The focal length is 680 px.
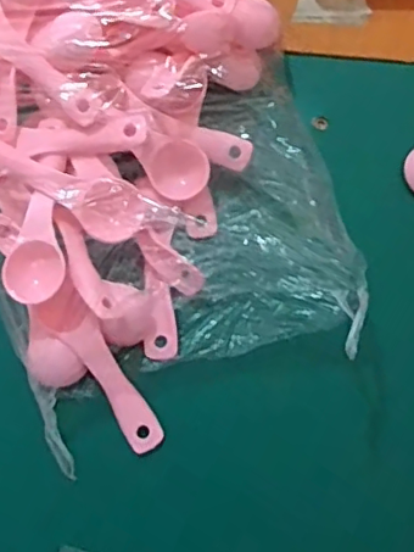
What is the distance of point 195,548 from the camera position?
381 millimetres

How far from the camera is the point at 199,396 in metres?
0.401

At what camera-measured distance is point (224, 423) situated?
396mm

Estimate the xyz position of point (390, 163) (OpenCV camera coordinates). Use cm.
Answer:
(11.8, -7.2, 43.0)

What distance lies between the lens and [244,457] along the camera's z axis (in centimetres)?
39.2

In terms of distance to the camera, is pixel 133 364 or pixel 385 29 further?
pixel 385 29

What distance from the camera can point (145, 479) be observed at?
1.283 feet

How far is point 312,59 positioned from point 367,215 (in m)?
0.116

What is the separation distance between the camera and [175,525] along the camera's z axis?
384 mm

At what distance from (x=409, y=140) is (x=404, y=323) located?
4.68 inches

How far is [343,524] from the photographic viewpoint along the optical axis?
1.249 ft

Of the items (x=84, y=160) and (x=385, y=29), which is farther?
(x=385, y=29)

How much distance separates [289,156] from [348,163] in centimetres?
4.1

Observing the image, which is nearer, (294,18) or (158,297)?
(158,297)

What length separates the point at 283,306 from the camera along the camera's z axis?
406 mm

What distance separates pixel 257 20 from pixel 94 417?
256 millimetres

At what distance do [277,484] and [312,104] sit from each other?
0.238m

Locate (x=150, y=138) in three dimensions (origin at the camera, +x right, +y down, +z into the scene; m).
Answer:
(-0.034, -0.083, 0.403)

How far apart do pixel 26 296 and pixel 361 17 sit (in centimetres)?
29.2

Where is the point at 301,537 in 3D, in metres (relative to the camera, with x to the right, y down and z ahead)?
(0.051, 0.140, 0.379)

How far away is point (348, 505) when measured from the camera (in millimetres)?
383
